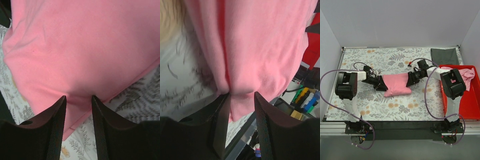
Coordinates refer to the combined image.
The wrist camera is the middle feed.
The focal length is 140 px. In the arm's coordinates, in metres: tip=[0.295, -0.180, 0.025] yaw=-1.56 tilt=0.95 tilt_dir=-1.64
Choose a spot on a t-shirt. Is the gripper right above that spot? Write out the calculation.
T-shirt: at (262, 43)
Spot straight below the gripper: (240, 93)
Offset right in the picture ≈ 0.024 m
Offset up in the picture ≈ 0.054 m
Picture right, in the arm's axes = (cos(yaw), sin(yaw)) = (cos(-1.56), sin(-1.56)) = (0.011, -1.000)
Picture up, in the arm's axes = (-sin(yaw), cos(yaw)) = (1.000, 0.011)
Move = offset right × picture right + offset up × picture up = 0.024 × (0.011, -1.000) + 0.054 × (1.000, 0.011) = (0.054, -0.023) m
Target = tip + move = (0.295, -0.180) + (0.054, -0.023) = (0.349, -0.203) m
Distance to move = √(0.054² + (-0.023)²) = 0.059 m
Lined up (within 0.02 m)? 0.059 ≥ 0.02, so no
